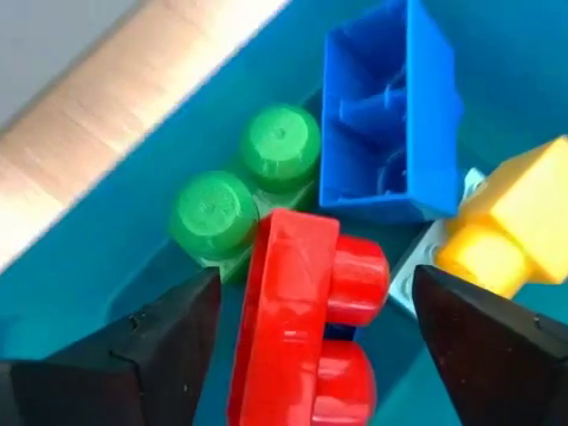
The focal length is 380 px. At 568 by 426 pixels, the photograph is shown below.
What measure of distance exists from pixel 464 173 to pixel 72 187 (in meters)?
0.164

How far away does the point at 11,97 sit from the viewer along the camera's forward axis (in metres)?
0.146

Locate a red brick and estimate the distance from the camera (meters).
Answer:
(305, 309), 0.103 meters

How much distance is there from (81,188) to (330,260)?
0.113 metres

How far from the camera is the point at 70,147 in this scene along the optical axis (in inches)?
6.30

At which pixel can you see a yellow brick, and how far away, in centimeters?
[530,219], 11.5 centimeters

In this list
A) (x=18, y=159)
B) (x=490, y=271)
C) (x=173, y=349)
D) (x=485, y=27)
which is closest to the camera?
(x=173, y=349)

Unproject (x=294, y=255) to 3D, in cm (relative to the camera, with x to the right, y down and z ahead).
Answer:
(0.3, 1.2, 10.5)

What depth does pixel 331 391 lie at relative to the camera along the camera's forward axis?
0.105 m

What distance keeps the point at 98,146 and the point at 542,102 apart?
6.89 inches

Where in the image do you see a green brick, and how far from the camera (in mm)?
(241, 194), 120 mm

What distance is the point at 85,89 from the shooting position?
164 millimetres

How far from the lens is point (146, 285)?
151 millimetres

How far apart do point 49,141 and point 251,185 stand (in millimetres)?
92

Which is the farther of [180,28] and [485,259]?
[180,28]

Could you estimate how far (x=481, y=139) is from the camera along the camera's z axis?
166 mm

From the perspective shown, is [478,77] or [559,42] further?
[478,77]

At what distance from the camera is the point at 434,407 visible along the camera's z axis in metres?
0.150

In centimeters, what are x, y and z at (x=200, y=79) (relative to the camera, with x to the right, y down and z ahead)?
(-3.7, -5.9, 17.0)

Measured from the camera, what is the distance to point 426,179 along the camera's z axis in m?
0.113

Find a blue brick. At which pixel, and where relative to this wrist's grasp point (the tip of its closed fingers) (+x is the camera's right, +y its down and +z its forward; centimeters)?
[383,118], offset (2.3, -5.0, 1.4)
